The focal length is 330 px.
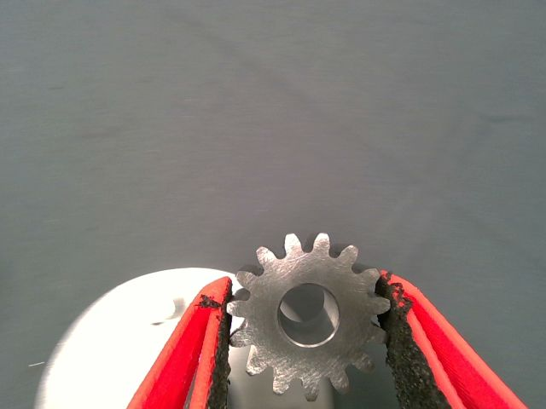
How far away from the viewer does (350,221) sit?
7.01 inches

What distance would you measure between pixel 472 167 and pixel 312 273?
0.15 m

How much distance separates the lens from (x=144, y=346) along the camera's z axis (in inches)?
6.36

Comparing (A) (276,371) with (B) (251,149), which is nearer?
(A) (276,371)

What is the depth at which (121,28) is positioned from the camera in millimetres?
186

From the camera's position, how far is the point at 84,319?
164 millimetres

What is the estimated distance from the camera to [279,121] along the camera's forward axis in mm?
184

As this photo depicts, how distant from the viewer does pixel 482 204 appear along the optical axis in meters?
0.18

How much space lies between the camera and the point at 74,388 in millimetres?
159

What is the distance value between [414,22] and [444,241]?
132 millimetres

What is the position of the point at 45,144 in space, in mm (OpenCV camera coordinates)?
(-126, -30, 175)

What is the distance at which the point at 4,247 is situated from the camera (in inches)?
6.59

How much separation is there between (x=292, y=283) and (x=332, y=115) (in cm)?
12.9

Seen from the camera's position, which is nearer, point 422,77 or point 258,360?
point 258,360

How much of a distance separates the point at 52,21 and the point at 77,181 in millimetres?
94

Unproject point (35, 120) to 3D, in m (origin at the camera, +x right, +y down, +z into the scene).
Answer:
(-0.132, -0.043, 0.177)

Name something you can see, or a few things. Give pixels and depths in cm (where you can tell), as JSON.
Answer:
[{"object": "smaller gear", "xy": [308, 318]}, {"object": "plate", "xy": [120, 341], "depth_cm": 16.2}]

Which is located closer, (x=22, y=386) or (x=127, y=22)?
(x=22, y=386)
